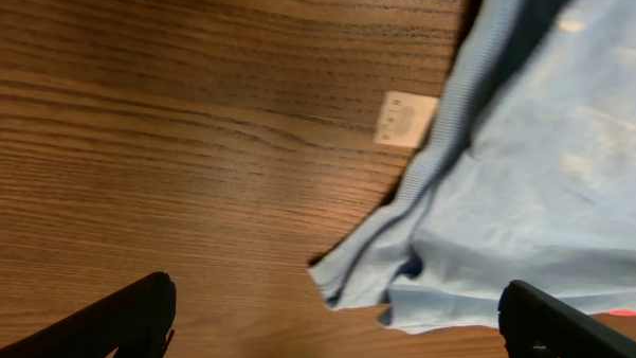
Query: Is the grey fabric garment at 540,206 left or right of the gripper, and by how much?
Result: Right: 11.6 cm.
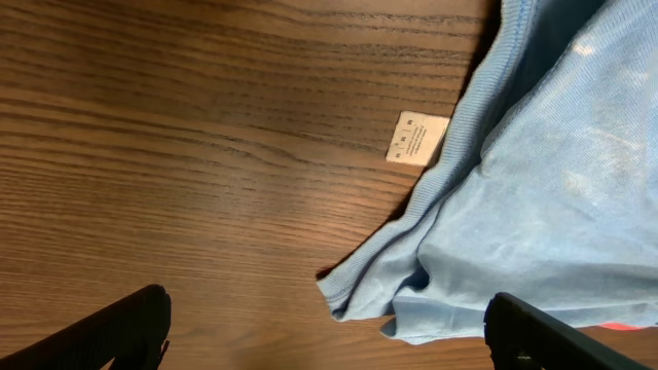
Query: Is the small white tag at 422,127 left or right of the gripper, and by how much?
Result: Right: 4.3 cm.
